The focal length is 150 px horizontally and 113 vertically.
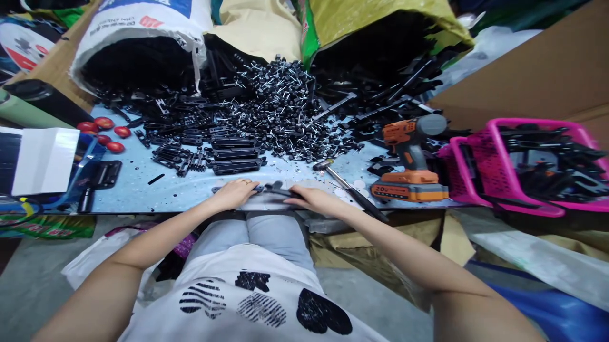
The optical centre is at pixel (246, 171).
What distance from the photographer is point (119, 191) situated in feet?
1.39

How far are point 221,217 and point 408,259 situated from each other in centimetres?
41.5

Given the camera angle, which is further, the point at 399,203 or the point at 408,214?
the point at 408,214

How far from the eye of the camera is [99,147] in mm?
451

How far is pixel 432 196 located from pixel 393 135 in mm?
195

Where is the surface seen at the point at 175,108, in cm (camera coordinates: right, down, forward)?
(-24.1, -28.3, 51.2)

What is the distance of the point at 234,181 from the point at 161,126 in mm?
355

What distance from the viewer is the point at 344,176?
1.478 ft

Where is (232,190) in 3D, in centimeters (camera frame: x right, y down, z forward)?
(-3.1, 5.6, 34.4)

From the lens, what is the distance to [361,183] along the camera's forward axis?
443 millimetres

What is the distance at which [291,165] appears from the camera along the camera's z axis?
461mm

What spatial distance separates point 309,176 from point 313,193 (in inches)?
5.31

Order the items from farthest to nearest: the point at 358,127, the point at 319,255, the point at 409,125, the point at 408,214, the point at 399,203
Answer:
the point at 319,255, the point at 408,214, the point at 358,127, the point at 399,203, the point at 409,125

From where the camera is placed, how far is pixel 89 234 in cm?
96.9

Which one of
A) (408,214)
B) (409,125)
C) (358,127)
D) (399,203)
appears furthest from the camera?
(408,214)

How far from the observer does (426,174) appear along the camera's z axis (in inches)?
12.76

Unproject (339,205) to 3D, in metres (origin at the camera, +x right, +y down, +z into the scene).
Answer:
(0.185, 0.089, 0.299)

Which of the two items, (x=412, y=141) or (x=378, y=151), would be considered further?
(x=378, y=151)

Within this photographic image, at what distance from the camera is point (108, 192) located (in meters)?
0.42

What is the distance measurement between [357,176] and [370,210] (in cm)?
13.3

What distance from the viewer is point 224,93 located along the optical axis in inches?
20.61

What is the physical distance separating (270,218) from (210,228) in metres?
0.18

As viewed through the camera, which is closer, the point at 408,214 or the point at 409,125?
the point at 409,125
